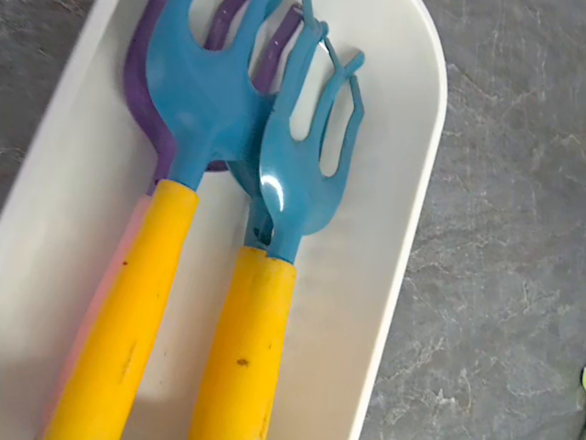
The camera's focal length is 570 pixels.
Operator: What's the camera's distance to the spot at 354,14?
Robot: 11.3 in
Operator: Depth to the spot at 356,368, please.
Robot: 10.2 in
Operator: Which one is more distant from the lens: the spot at 269,152 or the spot at 468,368?
Robot: The spot at 468,368
Operator: The spot at 352,298 is how far from the camera?
Robot: 11.0 in
